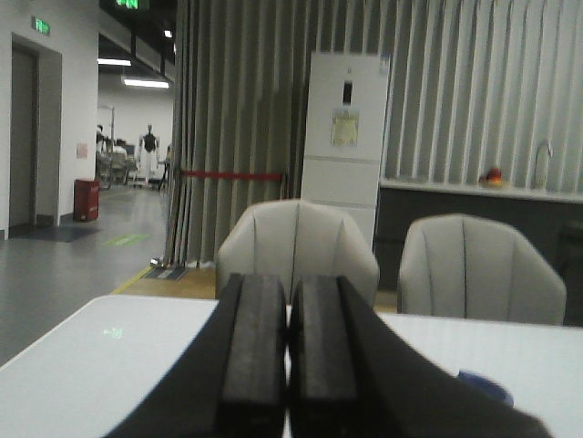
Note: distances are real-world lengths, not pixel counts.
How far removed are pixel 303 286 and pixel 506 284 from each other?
1383 mm

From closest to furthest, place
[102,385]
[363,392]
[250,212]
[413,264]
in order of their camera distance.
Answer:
[363,392] → [102,385] → [413,264] → [250,212]

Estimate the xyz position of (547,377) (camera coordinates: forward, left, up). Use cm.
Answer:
(67.6, -38.2, -26.8)

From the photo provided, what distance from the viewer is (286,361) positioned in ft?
0.305

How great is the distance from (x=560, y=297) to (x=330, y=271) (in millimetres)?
630

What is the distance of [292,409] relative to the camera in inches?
3.18

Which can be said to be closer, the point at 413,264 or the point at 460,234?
the point at 413,264

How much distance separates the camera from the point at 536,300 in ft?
4.141

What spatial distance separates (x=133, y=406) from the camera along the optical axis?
0.518 m

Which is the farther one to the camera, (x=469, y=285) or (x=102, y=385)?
(x=469, y=285)

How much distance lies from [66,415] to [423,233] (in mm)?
1088

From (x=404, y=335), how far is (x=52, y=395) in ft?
1.816

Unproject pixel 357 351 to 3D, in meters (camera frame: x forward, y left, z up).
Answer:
(0.085, -0.012, -0.029)

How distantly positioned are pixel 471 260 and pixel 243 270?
688 millimetres

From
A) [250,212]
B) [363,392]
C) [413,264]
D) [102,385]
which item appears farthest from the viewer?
[250,212]

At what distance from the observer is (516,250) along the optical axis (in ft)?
4.367

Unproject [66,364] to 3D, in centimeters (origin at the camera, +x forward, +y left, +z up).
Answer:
(57.3, 28.7, -21.0)

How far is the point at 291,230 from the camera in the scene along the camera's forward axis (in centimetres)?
139.6

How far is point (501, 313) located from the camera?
4.306 feet

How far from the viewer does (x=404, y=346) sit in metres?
0.085

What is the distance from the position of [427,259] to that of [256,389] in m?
1.327

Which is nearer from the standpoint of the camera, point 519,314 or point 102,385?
point 102,385

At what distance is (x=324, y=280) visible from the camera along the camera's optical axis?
11.3cm
